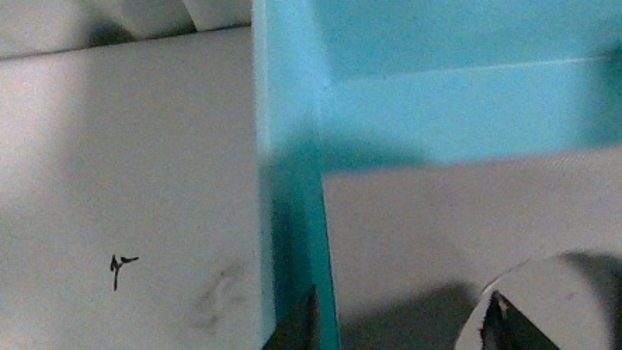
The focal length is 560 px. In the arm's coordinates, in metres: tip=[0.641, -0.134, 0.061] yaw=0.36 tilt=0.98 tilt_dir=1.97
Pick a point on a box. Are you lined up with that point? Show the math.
Box: at (546, 9)
Spot straight below the gripper: (380, 336)
Gap right in the image ~ 0.070 m
Gap up in the image ~ 0.136 m
Image right, in the arm's axes = (cos(yaw), sin(yaw)) = (cos(0.36), sin(0.36)) = (0.936, 0.352)
Image up, in the arm's axes = (-sin(yaw), cos(yaw)) = (-0.352, 0.936)
Move = gap right * image right + gap up * image up = 0.070 * (0.936, 0.352) + 0.136 * (-0.352, 0.936) = (0.018, 0.152) m
Target = tip + move = (0.641, -0.134) + (0.018, 0.152) = (0.659, 0.018) m
Distance to move = sqrt(0.018**2 + 0.152**2) = 0.153 m
Lined up (within 0.02 m)? 0.153 >= 0.02, so no
